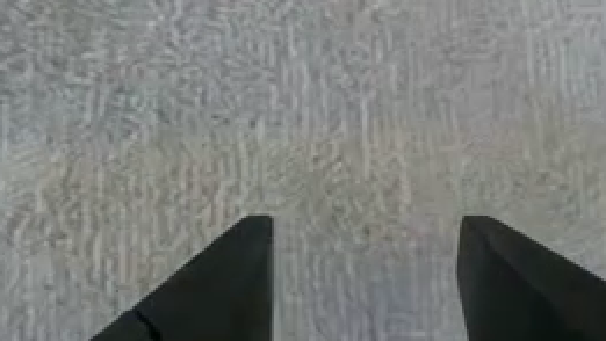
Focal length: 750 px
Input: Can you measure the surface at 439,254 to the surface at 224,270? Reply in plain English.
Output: Straight-line distance, the surface at 439,254 to the surface at 224,270: 7.1cm.
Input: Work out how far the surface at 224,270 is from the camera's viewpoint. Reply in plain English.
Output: The surface at 224,270 has a depth from the camera of 8.6cm.
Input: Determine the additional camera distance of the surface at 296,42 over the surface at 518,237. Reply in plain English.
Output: From the viewpoint, the surface at 296,42 is farther than the surface at 518,237 by approximately 5.3cm.
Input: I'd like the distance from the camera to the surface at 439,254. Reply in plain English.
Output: The camera's distance to the surface at 439,254 comes out to 14.7cm.
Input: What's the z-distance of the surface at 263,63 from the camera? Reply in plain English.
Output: The camera is separated from the surface at 263,63 by 14.9cm.
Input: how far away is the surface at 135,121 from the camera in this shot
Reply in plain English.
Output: The estimated depth of the surface at 135,121 from the camera is 14.5cm.
